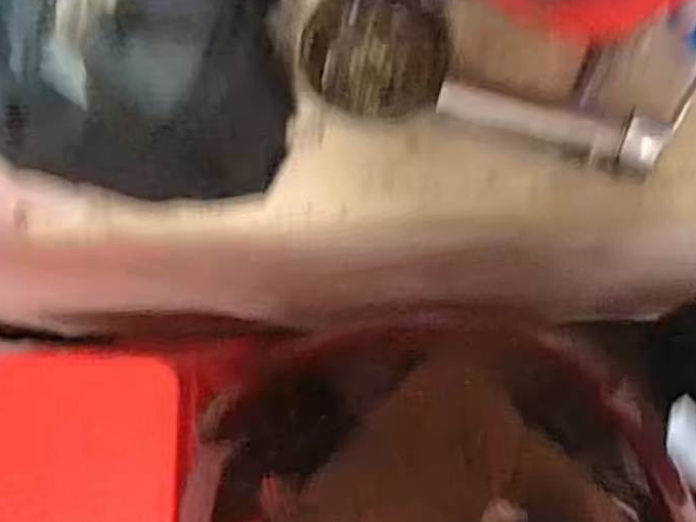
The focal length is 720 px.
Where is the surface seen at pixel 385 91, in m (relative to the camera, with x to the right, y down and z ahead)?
(0.024, -0.098, 0.429)

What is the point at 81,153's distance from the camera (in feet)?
1.148

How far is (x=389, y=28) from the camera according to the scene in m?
0.421

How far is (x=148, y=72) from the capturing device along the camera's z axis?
0.337 metres

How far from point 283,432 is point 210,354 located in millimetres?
149

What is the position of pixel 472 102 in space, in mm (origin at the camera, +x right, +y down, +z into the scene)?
(78, -95, 443)

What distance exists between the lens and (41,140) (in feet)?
1.128

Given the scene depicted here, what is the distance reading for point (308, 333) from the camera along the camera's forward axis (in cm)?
100.7

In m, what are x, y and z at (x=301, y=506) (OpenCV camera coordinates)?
(-0.061, 0.342, 0.982)

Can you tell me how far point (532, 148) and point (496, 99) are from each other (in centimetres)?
3.9

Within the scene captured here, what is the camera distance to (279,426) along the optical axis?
1.009 m

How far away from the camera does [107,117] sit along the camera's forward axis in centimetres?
33.5

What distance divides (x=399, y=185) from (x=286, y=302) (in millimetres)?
550

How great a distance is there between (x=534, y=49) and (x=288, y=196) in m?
0.185

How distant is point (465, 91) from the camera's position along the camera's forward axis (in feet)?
1.449

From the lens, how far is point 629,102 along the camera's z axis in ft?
1.454
